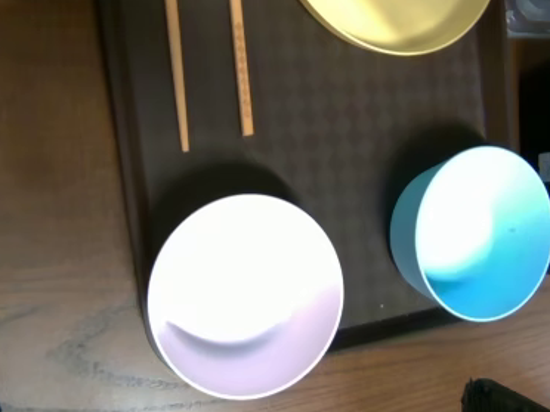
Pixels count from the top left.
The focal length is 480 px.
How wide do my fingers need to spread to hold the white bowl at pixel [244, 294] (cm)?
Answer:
Approximately 12.0 cm.
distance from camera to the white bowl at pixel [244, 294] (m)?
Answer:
Roughly 0.324 m.
